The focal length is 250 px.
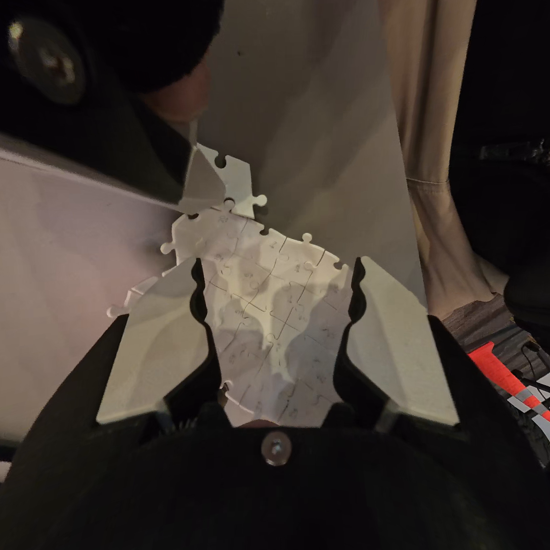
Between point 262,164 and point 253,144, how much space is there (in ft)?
0.034

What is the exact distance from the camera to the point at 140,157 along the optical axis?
3.7cm

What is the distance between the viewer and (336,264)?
15.2 cm

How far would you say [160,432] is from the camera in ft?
0.206

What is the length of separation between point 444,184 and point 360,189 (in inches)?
3.12

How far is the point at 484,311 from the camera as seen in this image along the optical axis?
1866mm

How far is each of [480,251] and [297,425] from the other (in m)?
0.218

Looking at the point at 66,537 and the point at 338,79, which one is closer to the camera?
the point at 66,537

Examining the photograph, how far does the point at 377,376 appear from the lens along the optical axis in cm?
6.6

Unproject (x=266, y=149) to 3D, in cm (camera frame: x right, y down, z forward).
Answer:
(-0.4, -6.4, 12.7)

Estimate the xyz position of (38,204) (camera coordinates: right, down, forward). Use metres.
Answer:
(-0.102, -0.031, 0.109)

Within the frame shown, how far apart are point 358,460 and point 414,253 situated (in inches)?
7.89

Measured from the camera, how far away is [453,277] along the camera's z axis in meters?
0.254

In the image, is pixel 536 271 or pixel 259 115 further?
pixel 536 271

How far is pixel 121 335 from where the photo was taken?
3.12 inches

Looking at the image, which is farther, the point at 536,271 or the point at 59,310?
the point at 536,271

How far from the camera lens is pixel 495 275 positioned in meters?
0.243

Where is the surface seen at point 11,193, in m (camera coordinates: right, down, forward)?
(-0.109, -0.034, 0.104)

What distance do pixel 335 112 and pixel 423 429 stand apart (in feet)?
0.458

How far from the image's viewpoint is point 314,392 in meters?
0.134

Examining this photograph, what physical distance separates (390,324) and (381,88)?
12.5 cm

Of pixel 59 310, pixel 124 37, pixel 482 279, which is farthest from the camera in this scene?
pixel 482 279

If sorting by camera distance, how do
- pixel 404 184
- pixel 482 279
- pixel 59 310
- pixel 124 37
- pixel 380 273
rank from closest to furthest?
pixel 124 37 → pixel 380 273 → pixel 59 310 → pixel 404 184 → pixel 482 279
